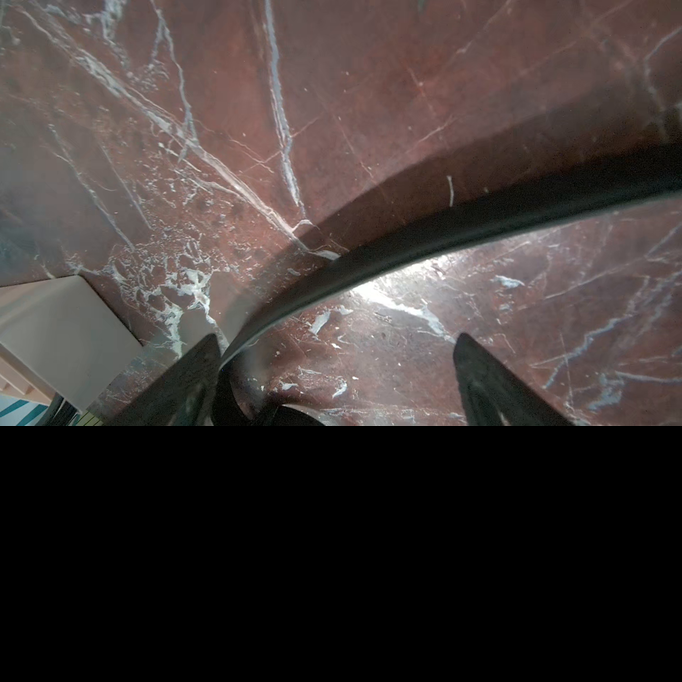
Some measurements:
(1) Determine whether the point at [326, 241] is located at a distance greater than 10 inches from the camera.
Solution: No
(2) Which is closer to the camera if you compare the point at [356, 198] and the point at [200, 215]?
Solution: The point at [356, 198]
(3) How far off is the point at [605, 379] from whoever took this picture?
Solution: 5.8 inches
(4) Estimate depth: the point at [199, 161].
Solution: 6.1 inches
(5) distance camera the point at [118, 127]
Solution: 6.3 inches
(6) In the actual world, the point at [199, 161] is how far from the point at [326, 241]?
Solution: 3.8 inches
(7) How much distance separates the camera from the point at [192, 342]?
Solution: 10.6 inches
